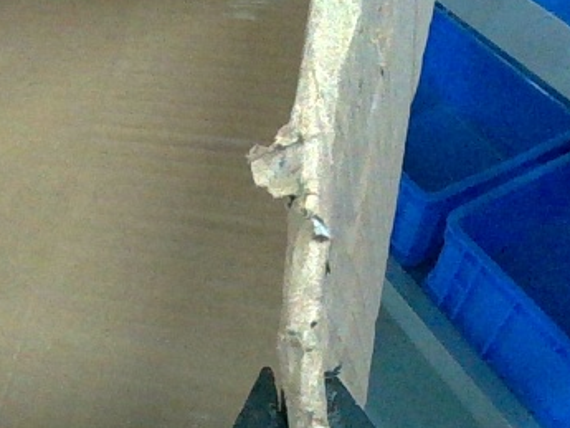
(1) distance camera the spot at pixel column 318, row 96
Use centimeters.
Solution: Depth: 9.0 cm.
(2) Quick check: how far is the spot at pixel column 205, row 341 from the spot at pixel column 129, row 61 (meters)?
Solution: roughly 0.163 m
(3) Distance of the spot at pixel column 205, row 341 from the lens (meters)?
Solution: Approximately 0.281 m.
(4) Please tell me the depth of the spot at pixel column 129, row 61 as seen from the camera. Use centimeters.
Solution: Roughly 35.3 cm.
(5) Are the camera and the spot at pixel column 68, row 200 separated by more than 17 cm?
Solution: yep
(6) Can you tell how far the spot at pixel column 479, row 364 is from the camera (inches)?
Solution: That's 35.2 in.
